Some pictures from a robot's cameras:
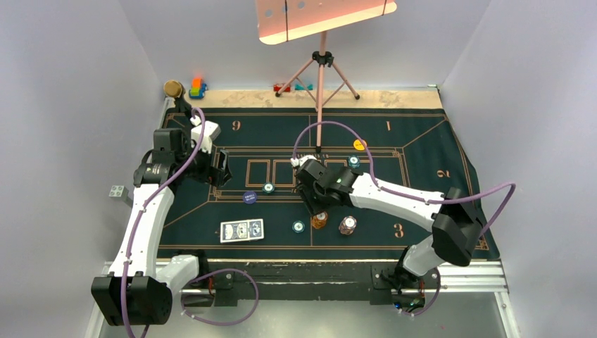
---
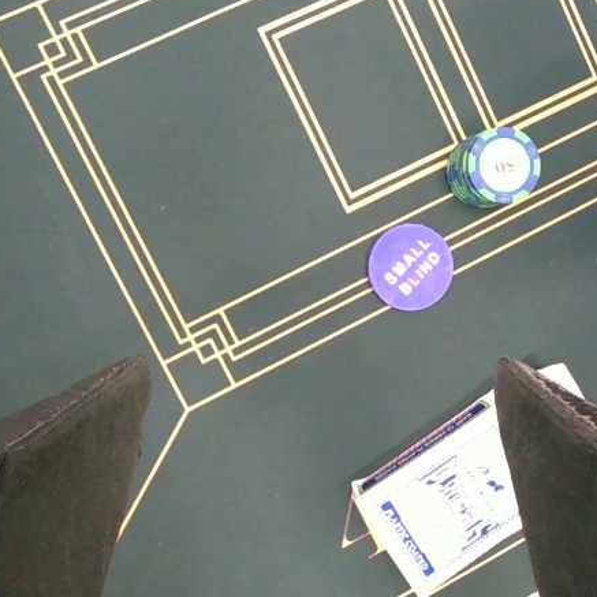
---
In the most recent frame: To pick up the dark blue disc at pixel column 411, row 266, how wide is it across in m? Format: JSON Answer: {"value_m": 0.05}
